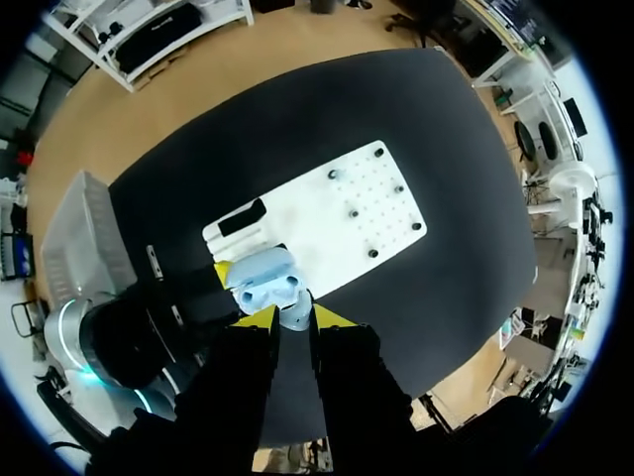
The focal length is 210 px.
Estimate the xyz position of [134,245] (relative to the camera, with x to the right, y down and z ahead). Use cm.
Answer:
(-29.4, 2.4, 27.7)

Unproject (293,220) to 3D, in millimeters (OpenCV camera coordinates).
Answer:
(-13, -15, 277)

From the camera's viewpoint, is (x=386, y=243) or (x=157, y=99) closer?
(x=386, y=243)

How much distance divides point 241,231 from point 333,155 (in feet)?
0.548

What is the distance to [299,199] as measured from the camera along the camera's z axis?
278 mm

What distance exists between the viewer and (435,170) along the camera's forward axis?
286mm

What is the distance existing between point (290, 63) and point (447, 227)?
135.0 cm

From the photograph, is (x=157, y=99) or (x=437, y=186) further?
(x=157, y=99)

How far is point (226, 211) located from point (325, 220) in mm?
138

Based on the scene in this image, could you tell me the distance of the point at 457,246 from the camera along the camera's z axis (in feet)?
0.932

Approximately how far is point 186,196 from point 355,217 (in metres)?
0.248

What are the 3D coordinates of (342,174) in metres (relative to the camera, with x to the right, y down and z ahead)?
(0.053, -0.080, 0.280)

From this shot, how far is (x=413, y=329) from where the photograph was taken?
0.282 m

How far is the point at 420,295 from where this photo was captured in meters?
0.282

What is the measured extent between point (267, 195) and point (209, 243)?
0.349ft

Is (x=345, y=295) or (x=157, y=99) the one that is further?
(x=157, y=99)

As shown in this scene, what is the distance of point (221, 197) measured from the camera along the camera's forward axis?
11.05 inches

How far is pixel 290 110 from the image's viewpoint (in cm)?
28.5

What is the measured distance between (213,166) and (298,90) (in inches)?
7.17

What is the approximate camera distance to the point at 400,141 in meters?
0.286

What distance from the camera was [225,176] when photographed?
282 millimetres
